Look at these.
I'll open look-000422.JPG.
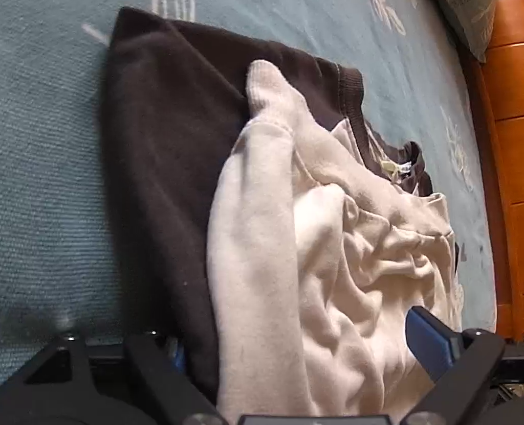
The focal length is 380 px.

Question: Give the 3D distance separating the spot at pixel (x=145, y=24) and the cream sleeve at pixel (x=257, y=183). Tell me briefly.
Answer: They're about 7.4cm apart.

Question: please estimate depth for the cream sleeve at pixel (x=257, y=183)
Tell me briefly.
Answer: The depth is 13.2cm.

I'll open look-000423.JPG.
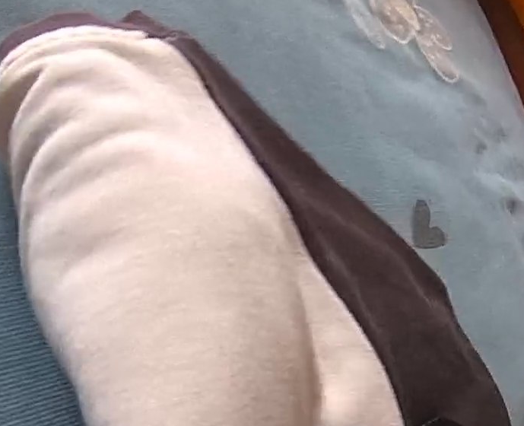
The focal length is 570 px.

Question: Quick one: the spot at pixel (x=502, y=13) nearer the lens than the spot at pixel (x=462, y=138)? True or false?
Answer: false

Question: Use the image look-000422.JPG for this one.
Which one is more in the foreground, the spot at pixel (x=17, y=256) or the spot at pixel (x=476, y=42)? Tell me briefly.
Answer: The spot at pixel (x=17, y=256) is closer.

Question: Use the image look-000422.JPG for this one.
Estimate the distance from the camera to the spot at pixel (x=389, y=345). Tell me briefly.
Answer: About 22.6cm from the camera.

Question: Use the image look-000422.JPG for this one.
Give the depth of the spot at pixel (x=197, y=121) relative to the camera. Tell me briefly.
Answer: It's roughly 14.3cm from the lens.

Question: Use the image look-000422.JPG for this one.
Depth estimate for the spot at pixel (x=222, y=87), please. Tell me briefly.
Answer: I'd say 15.5cm.

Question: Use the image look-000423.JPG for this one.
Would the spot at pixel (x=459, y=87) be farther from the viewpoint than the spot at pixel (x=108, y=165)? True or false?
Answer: true

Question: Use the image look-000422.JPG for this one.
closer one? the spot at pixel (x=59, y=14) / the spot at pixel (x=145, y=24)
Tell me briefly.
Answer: That would be the spot at pixel (x=59, y=14).

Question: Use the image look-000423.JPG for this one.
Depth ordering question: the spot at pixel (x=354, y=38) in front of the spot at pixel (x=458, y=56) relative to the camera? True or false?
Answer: true

